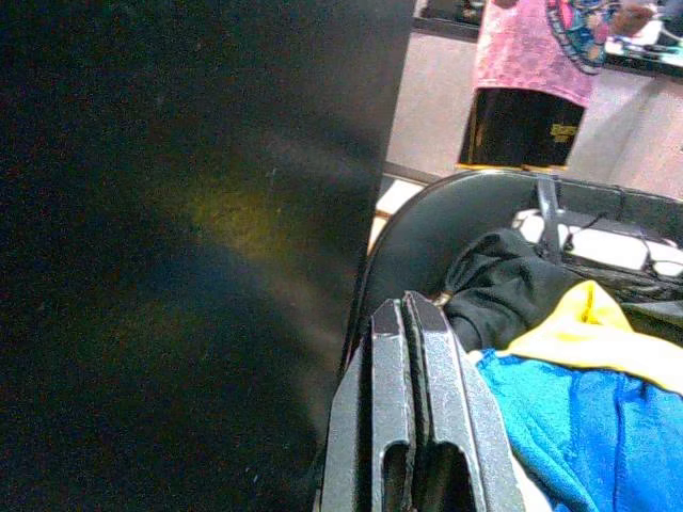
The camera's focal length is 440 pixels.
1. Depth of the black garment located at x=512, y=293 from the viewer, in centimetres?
roughly 31.9 centimetres
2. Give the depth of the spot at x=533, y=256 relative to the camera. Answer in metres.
roughly 0.335 metres
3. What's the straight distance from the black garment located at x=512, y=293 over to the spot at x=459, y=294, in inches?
roughly 1.5 inches
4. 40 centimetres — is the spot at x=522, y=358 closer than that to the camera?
yes
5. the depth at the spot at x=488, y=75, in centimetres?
roughly 103.6 centimetres
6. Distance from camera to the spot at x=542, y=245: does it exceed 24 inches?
no
